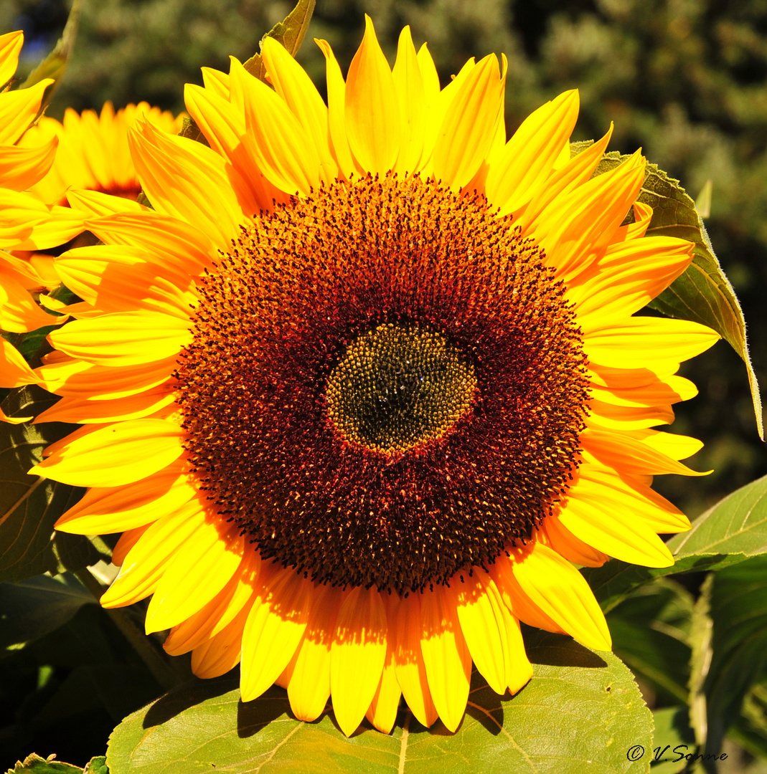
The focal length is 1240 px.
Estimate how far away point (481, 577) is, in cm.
40.1
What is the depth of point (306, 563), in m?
0.392
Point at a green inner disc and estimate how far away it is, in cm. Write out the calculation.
Pixel: (398, 388)
Opposite edges: (328, 409), (473, 368)
Span in pixels = sqrt((473 - 328)^2 + (409 - 368)^2) = 151 px
Physical span ≈ 4.7 cm
Depth = focal length * physical span / span in pixels = 1240 * 4.7 / 151 = 38.6 cm
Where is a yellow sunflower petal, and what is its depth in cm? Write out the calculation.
Pixel: (372, 107)
Opposite edges: (366, 13), (379, 173)
Span in pixels = sqrt((379 - 366)^2 + (173 - 13)^2) = 161 px
Physical span ≈ 5.0 cm
Depth = focal length * physical span / span in pixels = 1240 * 5.0 / 161 = 38.5 cm
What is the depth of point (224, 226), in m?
0.385
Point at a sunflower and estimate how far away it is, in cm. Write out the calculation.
Pixel: (368, 383)
Opposite edges: (341, 724), (406, 30)
Span in pixels = sqrt((406 - 341)^2 + (724 - 30)^2) = 697 px
Physical span ≈ 21.8 cm
Depth = focal length * physical span / span in pixels = 1240 * 21.8 / 697 = 38.8 cm
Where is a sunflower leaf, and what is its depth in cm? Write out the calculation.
Pixel: (702, 271)
Opposite edges: (617, 153), (763, 438)
Span in pixels = sqrt((763 - 617)^2 + (438 - 153)^2) = 320 px
Physical span ≈ 10.3 cm
Depth = focal length * physical span / span in pixels = 1240 * 10.3 / 320 = 39.9 cm
